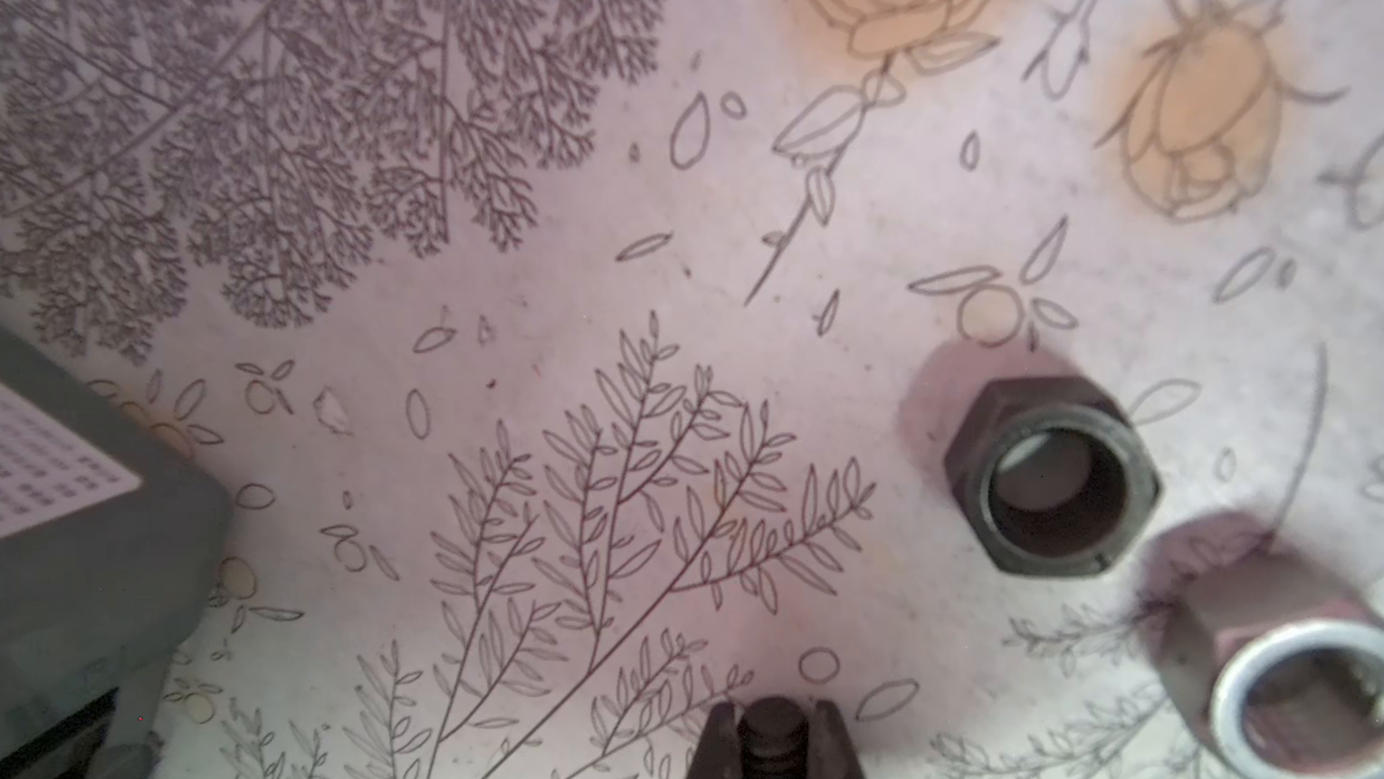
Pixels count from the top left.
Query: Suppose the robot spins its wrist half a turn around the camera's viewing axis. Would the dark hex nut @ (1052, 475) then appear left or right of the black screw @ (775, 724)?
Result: left
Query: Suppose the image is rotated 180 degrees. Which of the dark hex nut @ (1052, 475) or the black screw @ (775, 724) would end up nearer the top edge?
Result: the black screw
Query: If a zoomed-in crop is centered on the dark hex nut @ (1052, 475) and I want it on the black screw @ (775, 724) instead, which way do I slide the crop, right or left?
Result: left
